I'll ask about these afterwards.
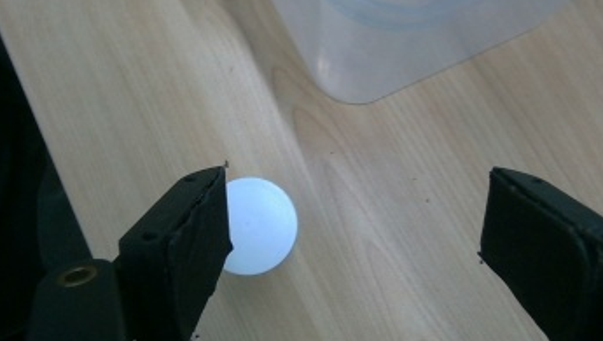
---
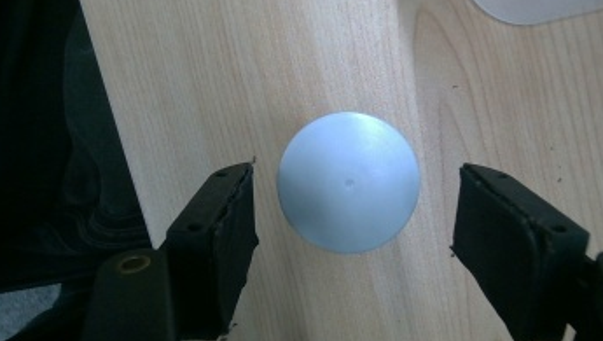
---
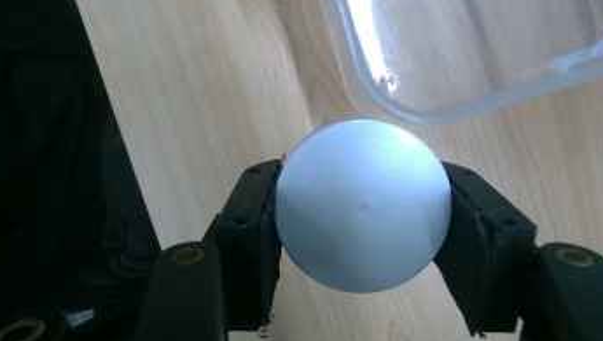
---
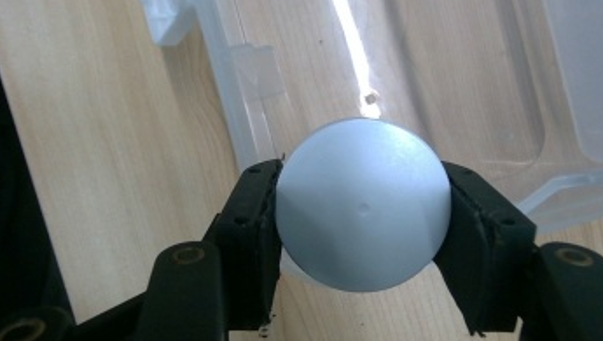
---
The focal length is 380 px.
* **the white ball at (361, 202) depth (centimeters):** 8.5
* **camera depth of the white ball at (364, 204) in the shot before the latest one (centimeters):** 8.4
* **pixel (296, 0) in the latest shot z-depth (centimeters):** 24.3
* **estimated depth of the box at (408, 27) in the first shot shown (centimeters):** 13.6
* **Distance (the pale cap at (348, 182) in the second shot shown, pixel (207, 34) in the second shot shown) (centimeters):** 9.4
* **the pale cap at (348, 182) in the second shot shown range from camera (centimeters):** 10.7
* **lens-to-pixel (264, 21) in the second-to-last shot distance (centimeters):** 25.5
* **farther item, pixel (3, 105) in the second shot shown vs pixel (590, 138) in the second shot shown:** pixel (3, 105) in the second shot shown
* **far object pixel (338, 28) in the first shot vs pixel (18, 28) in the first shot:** pixel (18, 28) in the first shot
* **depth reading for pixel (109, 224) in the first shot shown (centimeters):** 21.2
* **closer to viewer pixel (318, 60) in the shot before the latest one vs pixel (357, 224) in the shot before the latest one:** pixel (357, 224) in the shot before the latest one
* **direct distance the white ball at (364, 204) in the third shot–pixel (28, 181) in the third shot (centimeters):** 32.3
